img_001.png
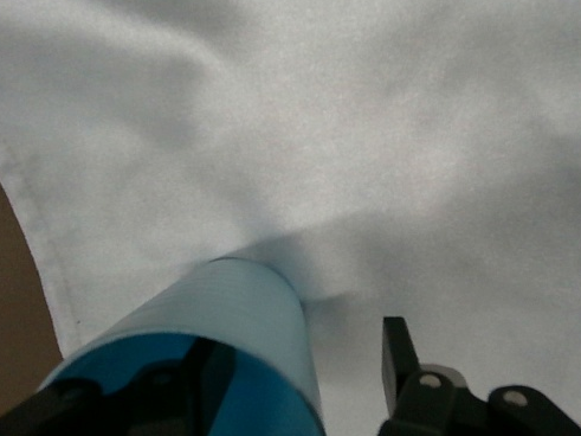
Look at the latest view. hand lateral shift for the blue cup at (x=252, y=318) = Left: 1.4 cm.
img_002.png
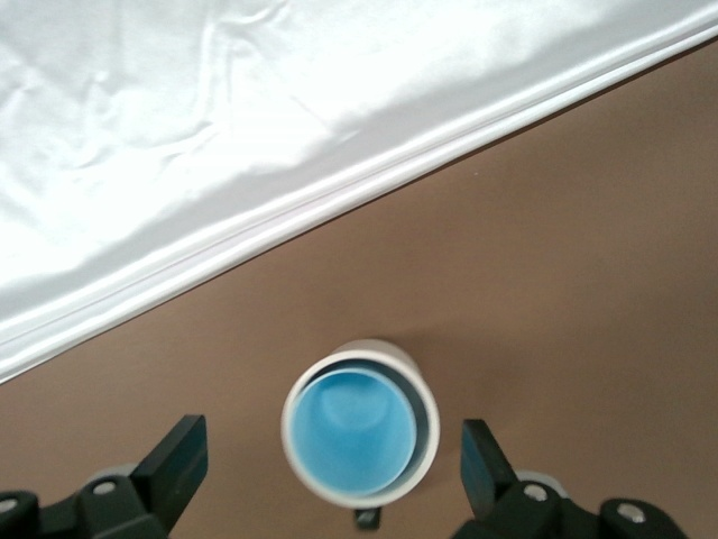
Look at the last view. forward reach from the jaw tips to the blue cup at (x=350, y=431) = 13.7 cm.
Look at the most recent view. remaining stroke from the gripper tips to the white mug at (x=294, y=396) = 10.0 cm.
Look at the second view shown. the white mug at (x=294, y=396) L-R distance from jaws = Left: 3.2 cm.
